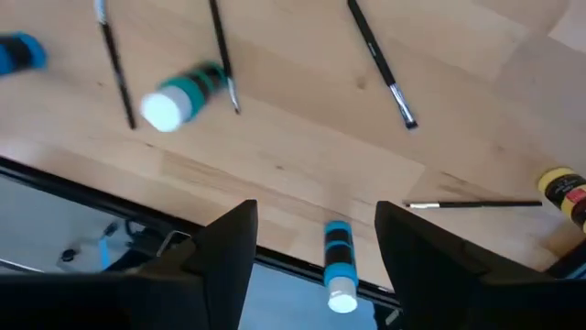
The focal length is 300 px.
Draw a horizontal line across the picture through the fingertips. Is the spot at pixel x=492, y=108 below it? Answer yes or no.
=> No
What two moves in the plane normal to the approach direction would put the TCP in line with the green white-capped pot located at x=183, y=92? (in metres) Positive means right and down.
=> (-0.086, -0.029)
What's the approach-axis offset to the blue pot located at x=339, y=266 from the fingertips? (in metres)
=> 0.147
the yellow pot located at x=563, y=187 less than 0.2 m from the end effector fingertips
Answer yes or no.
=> No
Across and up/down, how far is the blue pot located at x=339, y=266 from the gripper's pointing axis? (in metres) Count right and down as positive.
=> (0.037, 0.146)
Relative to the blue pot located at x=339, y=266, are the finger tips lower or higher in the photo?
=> Higher
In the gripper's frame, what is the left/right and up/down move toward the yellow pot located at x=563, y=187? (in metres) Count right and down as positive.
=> (0.244, 0.063)
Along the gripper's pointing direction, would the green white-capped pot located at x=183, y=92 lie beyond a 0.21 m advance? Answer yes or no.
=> No
